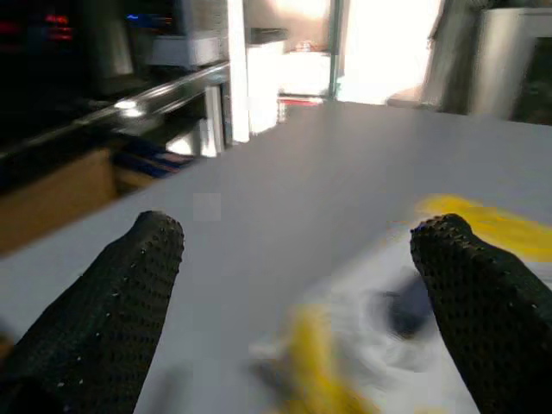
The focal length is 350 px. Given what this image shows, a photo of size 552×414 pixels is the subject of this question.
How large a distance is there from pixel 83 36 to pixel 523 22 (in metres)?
1.188

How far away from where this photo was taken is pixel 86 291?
63 millimetres

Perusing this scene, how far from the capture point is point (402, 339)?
169 mm

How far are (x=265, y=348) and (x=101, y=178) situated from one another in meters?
0.794

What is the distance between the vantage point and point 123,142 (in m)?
1.016

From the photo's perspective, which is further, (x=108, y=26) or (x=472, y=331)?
(x=108, y=26)

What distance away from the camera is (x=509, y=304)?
0.209ft

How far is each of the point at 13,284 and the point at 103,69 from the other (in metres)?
0.692

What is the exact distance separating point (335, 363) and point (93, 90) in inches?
33.32

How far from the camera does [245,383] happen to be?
0.183 m

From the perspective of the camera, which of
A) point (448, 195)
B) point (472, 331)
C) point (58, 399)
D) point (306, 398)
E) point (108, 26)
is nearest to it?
point (58, 399)

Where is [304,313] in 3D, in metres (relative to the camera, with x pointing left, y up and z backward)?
(-0.015, -0.059, -0.187)

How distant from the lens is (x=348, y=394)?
0.149m

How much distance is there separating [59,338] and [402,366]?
0.477ft

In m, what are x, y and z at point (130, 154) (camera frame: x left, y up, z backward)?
(0.406, 0.136, -0.974)

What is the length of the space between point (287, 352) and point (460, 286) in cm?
11.1

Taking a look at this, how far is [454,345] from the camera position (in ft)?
0.268

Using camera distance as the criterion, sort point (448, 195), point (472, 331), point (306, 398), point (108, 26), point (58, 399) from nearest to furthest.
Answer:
point (58, 399), point (472, 331), point (306, 398), point (448, 195), point (108, 26)

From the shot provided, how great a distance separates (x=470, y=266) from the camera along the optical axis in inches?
2.94

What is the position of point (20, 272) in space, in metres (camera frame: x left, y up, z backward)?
(0.194, -0.053, -0.265)

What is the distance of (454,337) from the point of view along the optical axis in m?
0.082

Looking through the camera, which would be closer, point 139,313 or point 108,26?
point 139,313

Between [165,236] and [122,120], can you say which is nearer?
[165,236]
